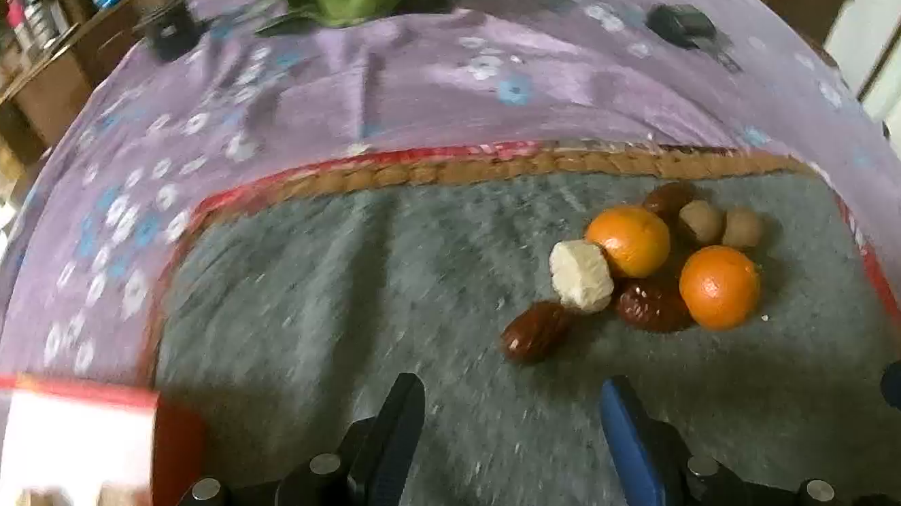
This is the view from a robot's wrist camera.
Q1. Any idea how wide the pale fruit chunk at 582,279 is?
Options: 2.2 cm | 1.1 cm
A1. 2.2 cm

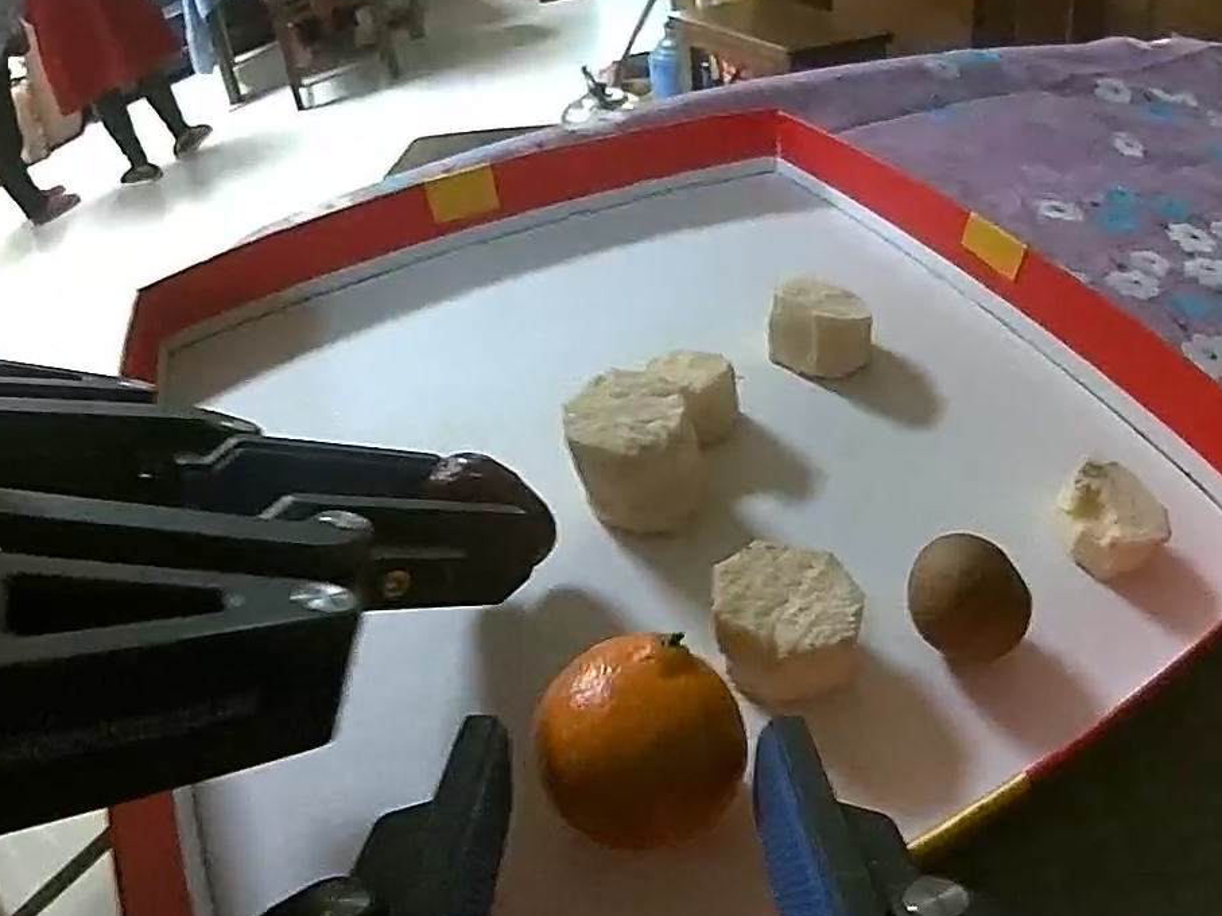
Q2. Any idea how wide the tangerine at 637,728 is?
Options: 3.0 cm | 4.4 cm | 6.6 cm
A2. 3.0 cm

